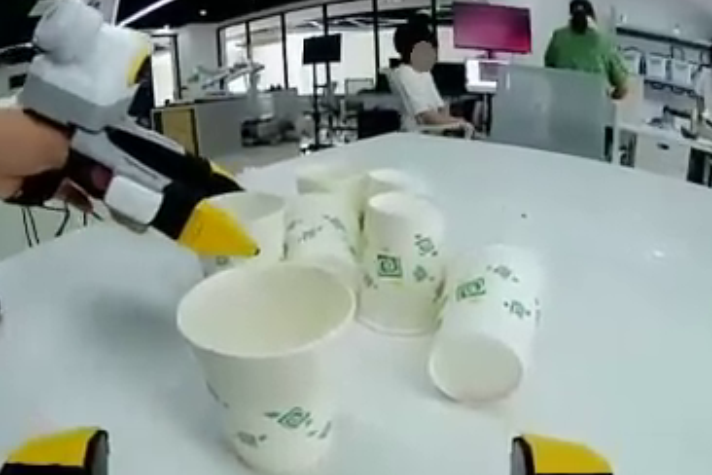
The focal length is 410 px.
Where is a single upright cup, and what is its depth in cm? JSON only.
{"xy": [267, 361], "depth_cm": 13.9}
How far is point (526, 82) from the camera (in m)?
1.316
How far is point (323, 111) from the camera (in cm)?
515.4
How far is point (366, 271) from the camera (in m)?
0.280
